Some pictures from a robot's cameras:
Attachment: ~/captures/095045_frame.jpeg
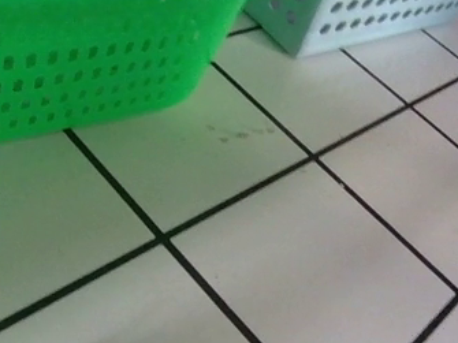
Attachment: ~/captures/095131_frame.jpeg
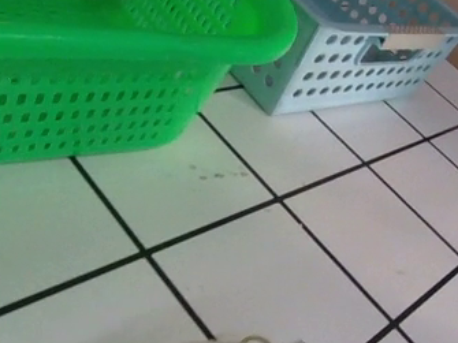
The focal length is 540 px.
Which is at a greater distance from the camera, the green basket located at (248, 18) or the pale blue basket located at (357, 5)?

the pale blue basket

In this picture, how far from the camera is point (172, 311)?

~0.245m

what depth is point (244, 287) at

~0.270m

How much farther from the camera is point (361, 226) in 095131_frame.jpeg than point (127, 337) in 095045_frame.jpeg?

0.153m

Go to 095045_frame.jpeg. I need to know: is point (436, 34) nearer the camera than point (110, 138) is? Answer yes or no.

no

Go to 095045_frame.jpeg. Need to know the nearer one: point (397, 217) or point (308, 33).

point (397, 217)

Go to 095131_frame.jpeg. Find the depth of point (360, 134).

~0.425m

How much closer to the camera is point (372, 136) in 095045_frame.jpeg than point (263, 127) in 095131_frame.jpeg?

0.071m

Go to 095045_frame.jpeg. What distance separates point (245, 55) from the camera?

~0.328m

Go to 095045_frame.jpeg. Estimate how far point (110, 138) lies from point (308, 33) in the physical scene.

~0.142m

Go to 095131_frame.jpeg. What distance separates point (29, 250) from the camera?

~0.243m

